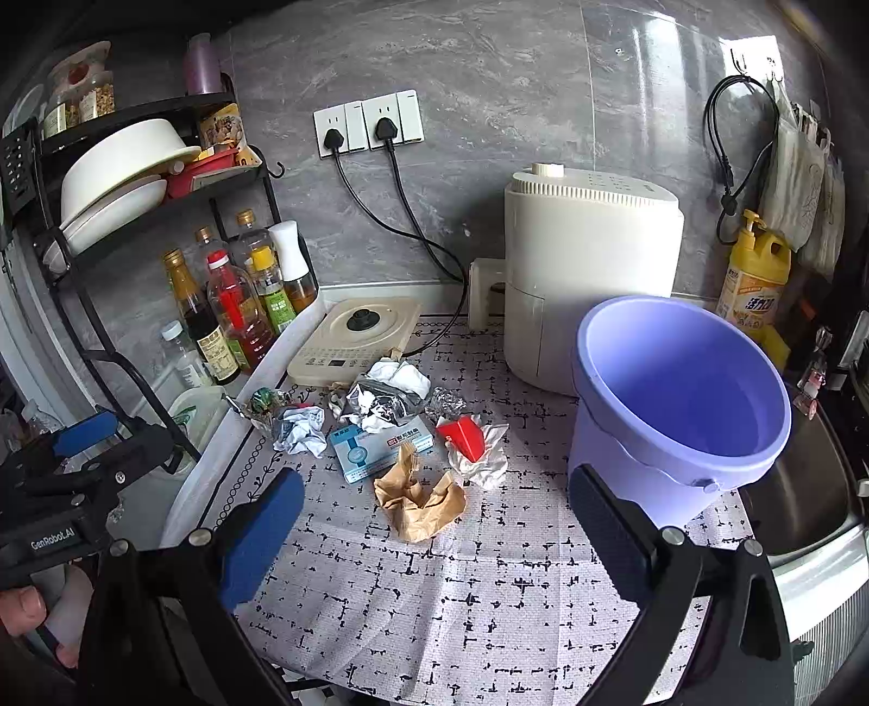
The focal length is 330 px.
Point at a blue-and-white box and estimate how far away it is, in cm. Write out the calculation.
Pixel: (366, 454)
Edges: (338, 459), (424, 424)
Apparent size = sqrt((424 - 338)^2 + (459 - 424)^2) = 93 px
Actual size: about 10.3 cm
Distance = focal length * actual size / apparent size = 330 * 10.3 / 93 = 36.5 cm
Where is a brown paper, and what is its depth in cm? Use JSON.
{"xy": [417, 518], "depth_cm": 27.4}
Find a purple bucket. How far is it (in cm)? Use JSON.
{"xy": [683, 415], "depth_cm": 28.2}
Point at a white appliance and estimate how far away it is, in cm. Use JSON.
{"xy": [590, 239], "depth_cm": 26.7}
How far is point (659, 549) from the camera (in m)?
0.061
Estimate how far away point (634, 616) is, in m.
0.192
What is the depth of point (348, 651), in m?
0.203
